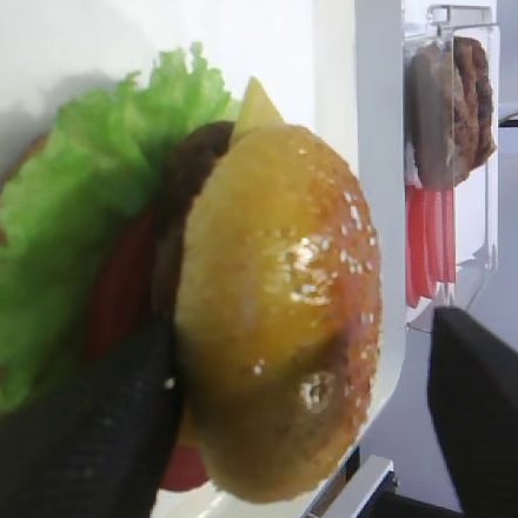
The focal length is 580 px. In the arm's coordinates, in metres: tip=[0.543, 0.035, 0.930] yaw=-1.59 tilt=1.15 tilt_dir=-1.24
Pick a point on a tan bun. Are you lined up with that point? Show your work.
Tan bun: pixel (278, 316)
Going straight down, the gripper lands at: (306, 372)
Gap right in the picture ~ -0.013 m
Gap up in the picture ~ 0.015 m
Picture right, in the arm's axes = (cos(yaw), sin(yaw)) = (cos(-1.59), sin(-1.59)) = (-0.019, -1.000)
Picture up, in the arm's axes = (-sin(yaw), cos(yaw)) = (1.000, -0.019)
Move = gap right * picture right + gap up * picture up = -0.013 * (-0.019, -1.000) + 0.015 * (1.000, -0.019) = (0.015, 0.013) m
Goal = tip + move = (0.543, 0.035) + (0.015, 0.013) = (0.558, 0.048) m
Length of the move = sqrt(0.015**2 + 0.013**2) = 0.01985 m
Lined up (within 0.02 m)? 0.01985 < 0.02, so yes
